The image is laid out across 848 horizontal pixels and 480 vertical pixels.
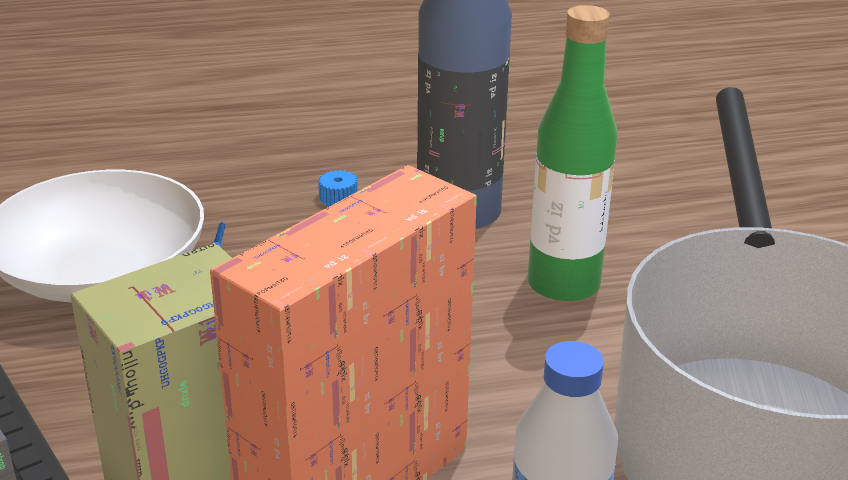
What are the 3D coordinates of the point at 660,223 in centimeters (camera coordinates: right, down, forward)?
(20.9, -1.5, 103.9)

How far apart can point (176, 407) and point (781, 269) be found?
0.429 metres

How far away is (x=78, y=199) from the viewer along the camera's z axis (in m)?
1.013

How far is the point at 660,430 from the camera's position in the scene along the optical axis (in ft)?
2.345

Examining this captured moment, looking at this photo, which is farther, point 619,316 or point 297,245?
point 619,316

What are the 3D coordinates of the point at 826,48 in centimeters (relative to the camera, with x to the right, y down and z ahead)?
(47.0, -22.4, 137.2)

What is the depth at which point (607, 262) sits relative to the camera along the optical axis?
985 mm

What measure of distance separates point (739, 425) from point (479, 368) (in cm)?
24.1

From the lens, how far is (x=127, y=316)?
0.658 metres

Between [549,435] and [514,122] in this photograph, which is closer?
[549,435]

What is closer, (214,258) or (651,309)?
(214,258)

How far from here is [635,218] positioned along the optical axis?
3.430 feet

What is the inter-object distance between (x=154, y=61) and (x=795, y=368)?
79.2 centimetres

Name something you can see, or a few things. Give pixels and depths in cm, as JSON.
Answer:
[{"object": "bottle", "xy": [574, 167], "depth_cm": 87.2}]

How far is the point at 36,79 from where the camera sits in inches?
50.20

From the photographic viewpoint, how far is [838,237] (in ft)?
3.355

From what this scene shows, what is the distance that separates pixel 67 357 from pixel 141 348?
25.6 cm

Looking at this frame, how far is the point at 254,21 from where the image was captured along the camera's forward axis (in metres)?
1.421
